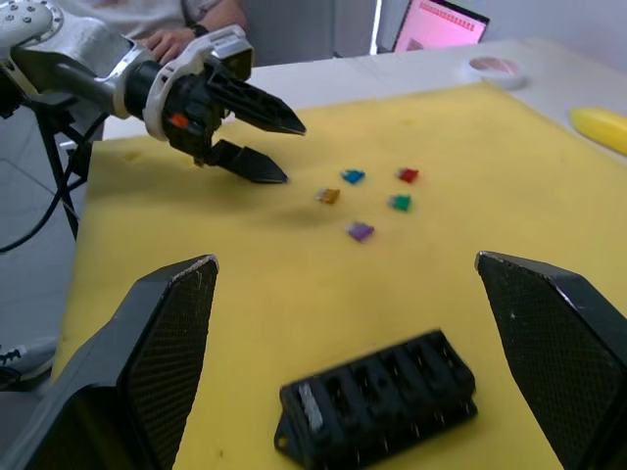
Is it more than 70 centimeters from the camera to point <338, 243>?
No
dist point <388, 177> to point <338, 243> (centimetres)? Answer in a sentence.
It's about 10.8 centimeters.
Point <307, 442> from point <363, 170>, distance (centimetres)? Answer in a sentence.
It comes to 26.5 centimeters.
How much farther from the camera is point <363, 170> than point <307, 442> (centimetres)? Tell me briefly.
21.0 centimeters.
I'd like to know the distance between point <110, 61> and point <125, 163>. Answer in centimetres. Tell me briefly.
Roughly 10.0 centimeters in a straight line.
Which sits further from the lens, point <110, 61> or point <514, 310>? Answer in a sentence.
I think point <110, 61>.
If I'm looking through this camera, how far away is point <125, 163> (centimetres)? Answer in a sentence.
It's about 37.8 centimeters away.
